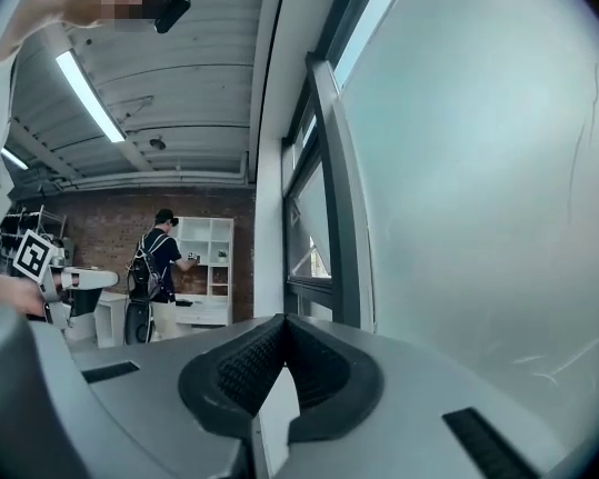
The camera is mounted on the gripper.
Measured from the camera, the closer of the surface at x=323, y=147 and the surface at x=195, y=329 is the surface at x=323, y=147.
Measured from the camera, the closer of the surface at x=145, y=199 and the surface at x=348, y=262 is the surface at x=348, y=262.
Measured from the camera, the closer of the surface at x=333, y=230 and the surface at x=151, y=311 is the surface at x=333, y=230.
